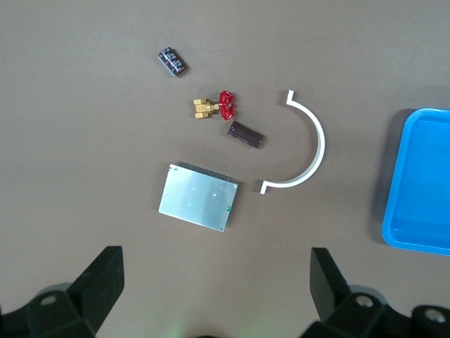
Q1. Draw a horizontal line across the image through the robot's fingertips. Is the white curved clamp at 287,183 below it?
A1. No.

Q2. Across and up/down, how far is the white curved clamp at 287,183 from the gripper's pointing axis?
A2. 10 centimetres right / 5 centimetres down.

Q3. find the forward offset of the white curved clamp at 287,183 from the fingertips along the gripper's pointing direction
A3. 43 centimetres.

